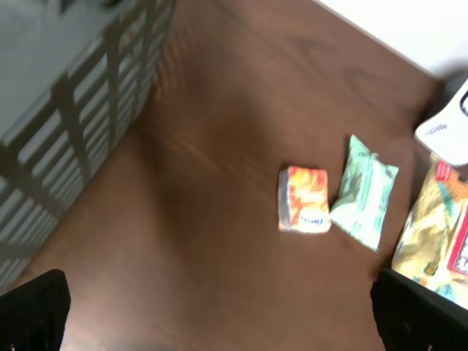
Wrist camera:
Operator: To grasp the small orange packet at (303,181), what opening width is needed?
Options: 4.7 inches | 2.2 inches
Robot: 2.2 inches
